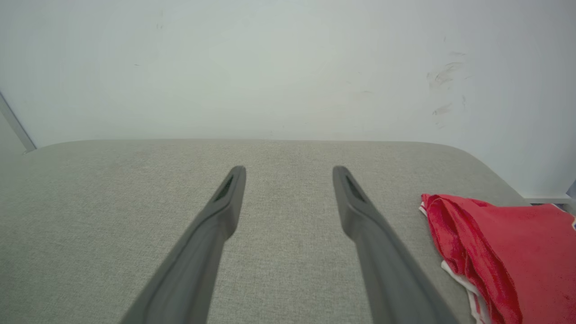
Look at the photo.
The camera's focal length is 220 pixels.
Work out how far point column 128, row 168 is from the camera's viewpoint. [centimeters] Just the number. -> 40.7
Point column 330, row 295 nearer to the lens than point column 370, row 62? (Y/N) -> Y
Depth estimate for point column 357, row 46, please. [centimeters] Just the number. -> 53.9
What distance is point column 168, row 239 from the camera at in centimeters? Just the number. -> 26.4
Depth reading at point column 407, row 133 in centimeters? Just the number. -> 63.0
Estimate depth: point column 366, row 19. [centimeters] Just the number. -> 51.0
